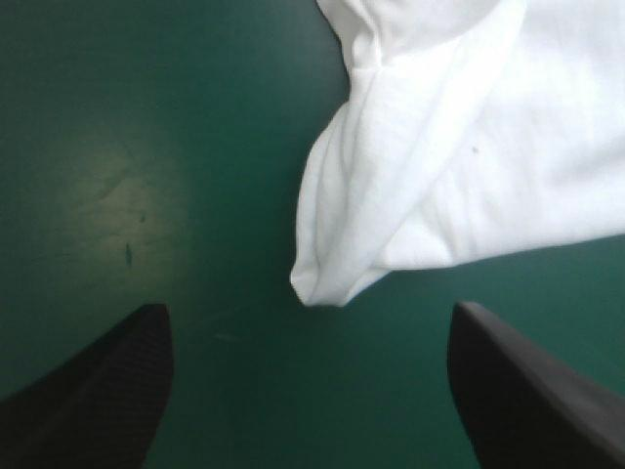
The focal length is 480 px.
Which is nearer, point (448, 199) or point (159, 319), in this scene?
point (159, 319)

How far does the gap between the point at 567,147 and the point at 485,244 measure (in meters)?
0.044

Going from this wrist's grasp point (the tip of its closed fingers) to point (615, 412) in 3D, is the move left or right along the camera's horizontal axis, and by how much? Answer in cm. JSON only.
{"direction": "right", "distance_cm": 4.4}

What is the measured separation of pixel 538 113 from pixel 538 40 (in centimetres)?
2.4

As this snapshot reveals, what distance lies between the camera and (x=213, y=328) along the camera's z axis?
191 mm

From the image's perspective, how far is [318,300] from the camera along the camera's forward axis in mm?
174

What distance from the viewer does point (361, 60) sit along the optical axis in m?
0.163

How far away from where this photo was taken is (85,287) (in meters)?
0.190

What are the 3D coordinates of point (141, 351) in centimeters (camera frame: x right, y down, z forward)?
(-3.5, 2.9, 10.0)

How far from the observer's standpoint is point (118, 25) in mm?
177

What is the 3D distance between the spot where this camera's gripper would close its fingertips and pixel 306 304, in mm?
61

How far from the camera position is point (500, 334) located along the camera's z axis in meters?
0.098

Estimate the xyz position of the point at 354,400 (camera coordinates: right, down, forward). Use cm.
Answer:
(1.8, 7.5, 19.2)

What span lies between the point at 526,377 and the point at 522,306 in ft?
0.361

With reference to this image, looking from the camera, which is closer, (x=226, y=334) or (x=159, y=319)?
(x=159, y=319)

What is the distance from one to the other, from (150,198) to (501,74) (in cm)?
13.4

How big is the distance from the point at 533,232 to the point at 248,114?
0.112 m

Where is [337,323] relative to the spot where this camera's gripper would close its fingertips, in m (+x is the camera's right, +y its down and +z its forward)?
(0.009, 0.013, 0.069)

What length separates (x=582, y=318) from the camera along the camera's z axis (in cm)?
18.4

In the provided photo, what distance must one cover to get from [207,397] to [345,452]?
6.0 cm

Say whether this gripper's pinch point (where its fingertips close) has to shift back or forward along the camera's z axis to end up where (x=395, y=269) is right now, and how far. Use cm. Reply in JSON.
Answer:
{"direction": "forward", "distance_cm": 5.6}

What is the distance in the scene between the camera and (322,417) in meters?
0.194

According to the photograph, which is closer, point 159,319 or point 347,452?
point 159,319

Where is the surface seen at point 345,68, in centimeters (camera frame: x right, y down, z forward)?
(1.3, -5.1, 17.4)

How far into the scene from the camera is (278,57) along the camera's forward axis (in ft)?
0.574
